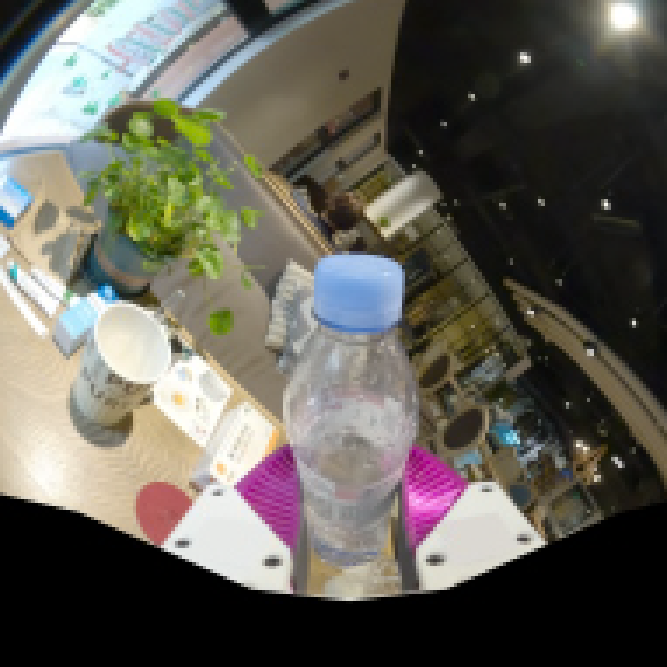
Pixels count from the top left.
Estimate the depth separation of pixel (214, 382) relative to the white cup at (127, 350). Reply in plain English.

About 0.22 meters further away.

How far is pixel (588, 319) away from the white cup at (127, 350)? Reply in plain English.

Somewhere around 4.70 meters.

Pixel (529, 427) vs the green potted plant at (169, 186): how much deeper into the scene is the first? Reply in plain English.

My estimate is 4.81 meters.

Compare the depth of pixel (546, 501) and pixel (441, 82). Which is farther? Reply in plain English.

Pixel (546, 501) is deeper.

